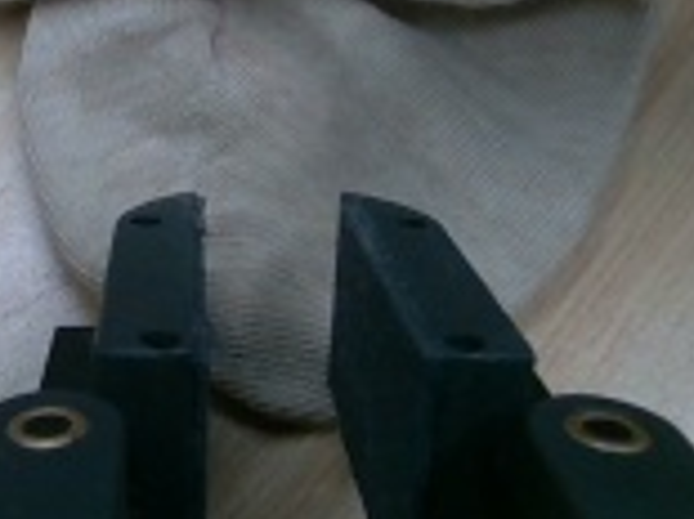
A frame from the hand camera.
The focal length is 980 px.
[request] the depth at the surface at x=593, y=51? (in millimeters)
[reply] 139 millimeters
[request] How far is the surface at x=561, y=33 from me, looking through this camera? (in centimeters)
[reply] 13.5 centimeters
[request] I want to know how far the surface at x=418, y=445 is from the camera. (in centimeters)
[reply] 7.5 centimeters
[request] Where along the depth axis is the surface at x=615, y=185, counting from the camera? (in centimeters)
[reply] 13.6 centimeters
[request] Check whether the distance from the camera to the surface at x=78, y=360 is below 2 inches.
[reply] no
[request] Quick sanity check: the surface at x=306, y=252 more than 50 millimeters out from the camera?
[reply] yes
